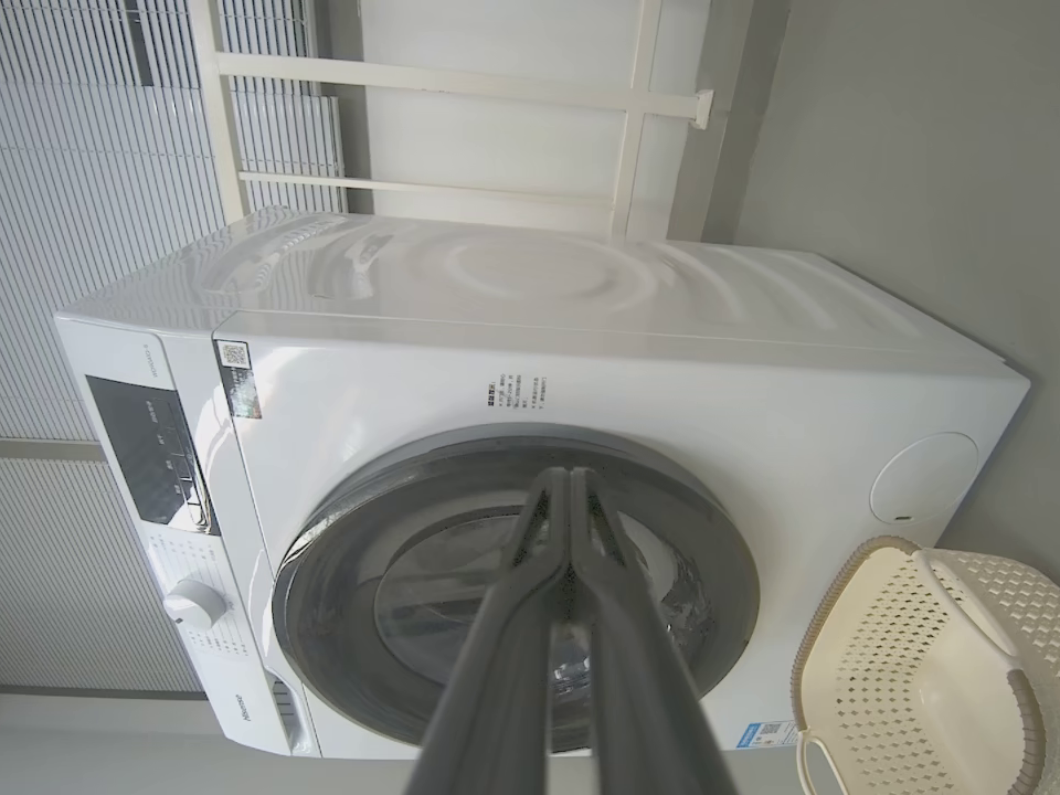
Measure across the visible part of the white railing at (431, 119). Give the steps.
Actual size ≈ 91.8 cm
Endpoints: (207, 119), (707, 119)
Size in pixels = 707 - 207 = 500 px
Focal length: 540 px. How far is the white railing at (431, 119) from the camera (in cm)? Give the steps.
Depth = focal length × actual size / size in pixels = 540 × 91.8 / 500 = 99.1 cm
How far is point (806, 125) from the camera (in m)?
0.82
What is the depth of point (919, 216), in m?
0.59
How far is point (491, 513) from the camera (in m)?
0.46
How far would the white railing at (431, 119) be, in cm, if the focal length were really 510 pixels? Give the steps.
Depth = focal length × actual size / size in pixels = 510 × 91.8 / 500 = 93.6 cm
